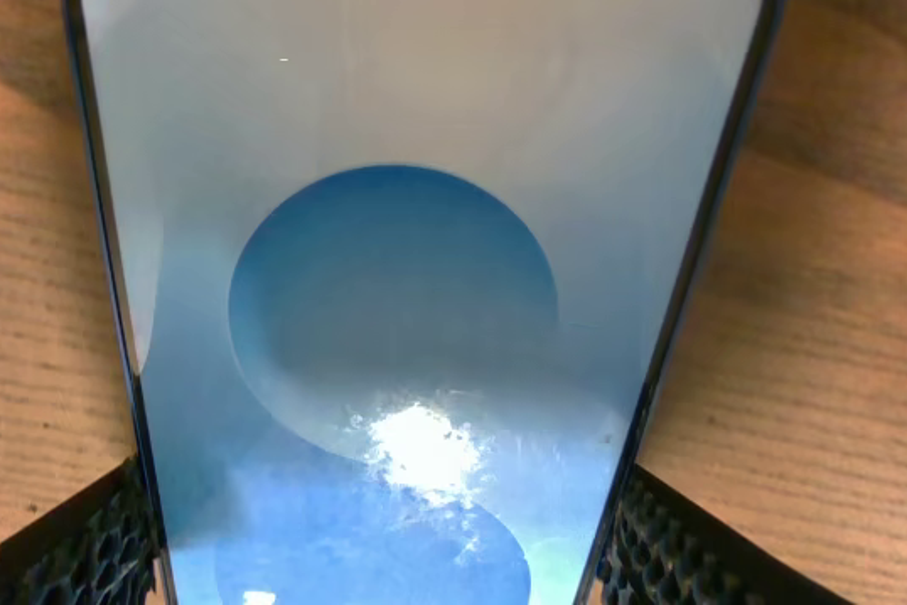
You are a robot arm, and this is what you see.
- What left/right and up/down correction puts the phone dead ahead of the jaws?
- Right 0.4 cm, then up 5.6 cm.
